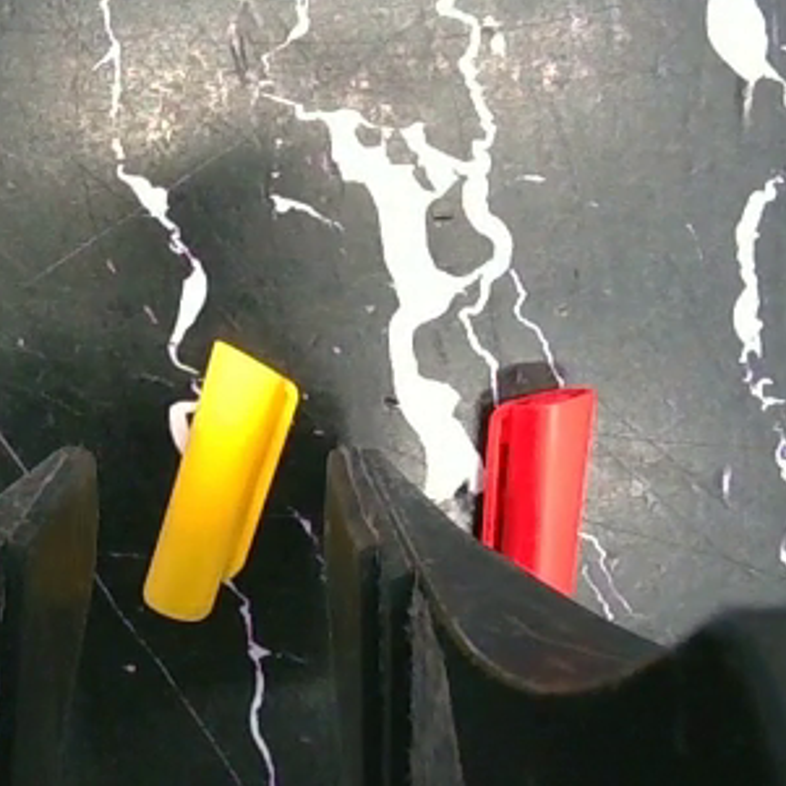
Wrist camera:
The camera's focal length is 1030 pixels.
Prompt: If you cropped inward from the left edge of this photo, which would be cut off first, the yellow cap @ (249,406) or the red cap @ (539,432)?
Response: the yellow cap

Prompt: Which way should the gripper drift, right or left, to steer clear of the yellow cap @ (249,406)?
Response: right

